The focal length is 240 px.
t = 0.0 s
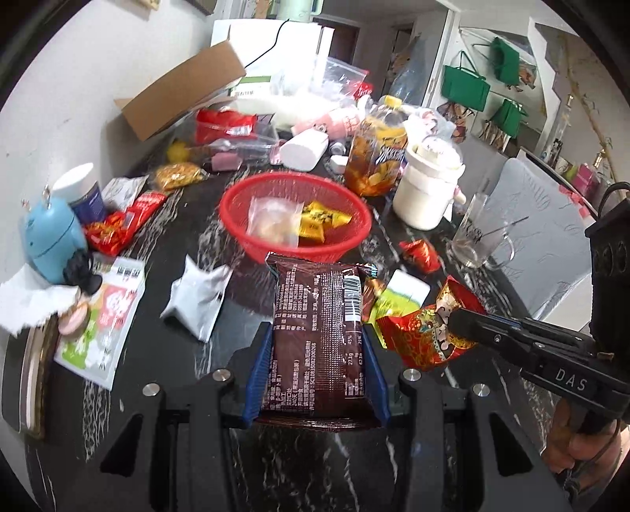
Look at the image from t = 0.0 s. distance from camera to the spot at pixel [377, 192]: 17.5in
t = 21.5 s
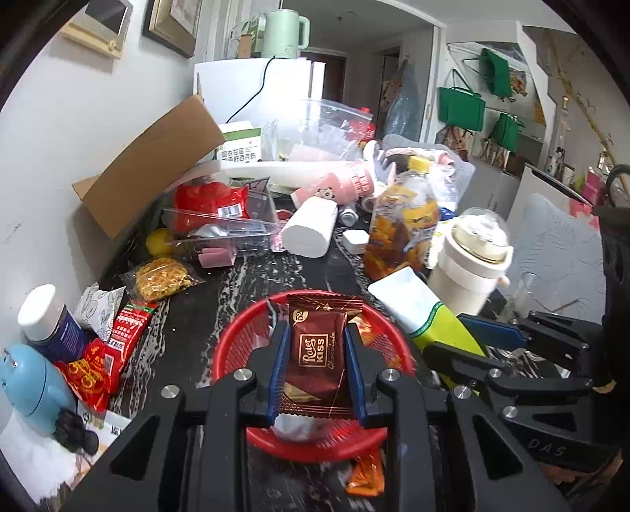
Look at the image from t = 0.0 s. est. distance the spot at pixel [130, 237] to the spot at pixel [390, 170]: 17.5in
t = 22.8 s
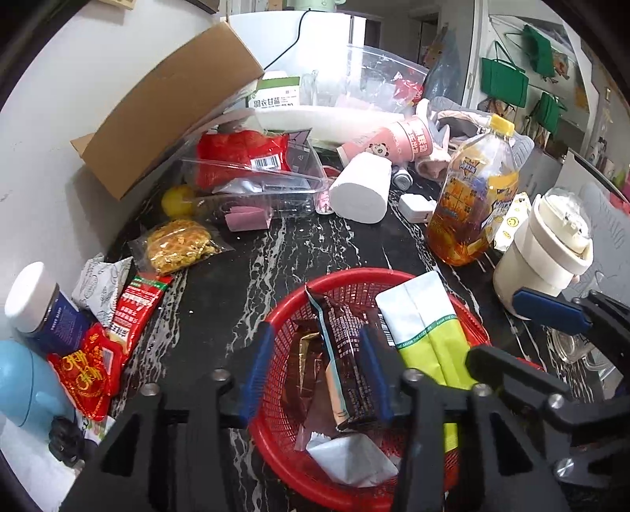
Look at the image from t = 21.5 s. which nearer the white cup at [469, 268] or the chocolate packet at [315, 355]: the chocolate packet
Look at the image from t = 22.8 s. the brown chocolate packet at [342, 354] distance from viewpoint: 5.1in
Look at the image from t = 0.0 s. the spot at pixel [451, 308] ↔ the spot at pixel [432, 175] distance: 9.6in
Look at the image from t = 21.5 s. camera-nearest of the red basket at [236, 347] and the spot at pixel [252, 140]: the red basket at [236, 347]
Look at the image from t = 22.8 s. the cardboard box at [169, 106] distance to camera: 7.0in
